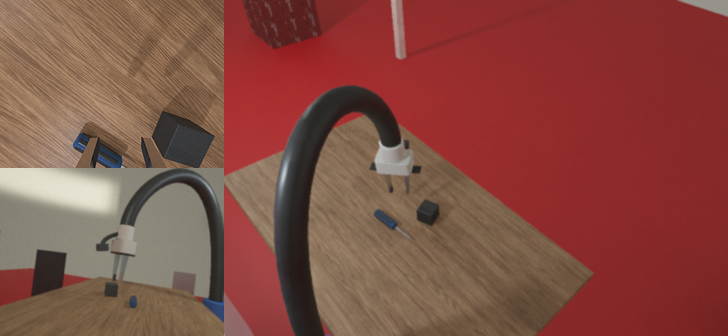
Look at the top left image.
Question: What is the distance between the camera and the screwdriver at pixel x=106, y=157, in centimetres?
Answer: 14.9 centimetres

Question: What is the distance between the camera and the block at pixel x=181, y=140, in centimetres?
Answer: 11.8 centimetres

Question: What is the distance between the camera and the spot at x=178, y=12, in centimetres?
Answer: 14.6 centimetres

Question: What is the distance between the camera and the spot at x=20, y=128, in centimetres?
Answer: 17.4 centimetres

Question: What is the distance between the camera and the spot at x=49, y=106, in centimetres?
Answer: 16.8 centimetres

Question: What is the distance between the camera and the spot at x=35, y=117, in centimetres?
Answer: 17.1 centimetres

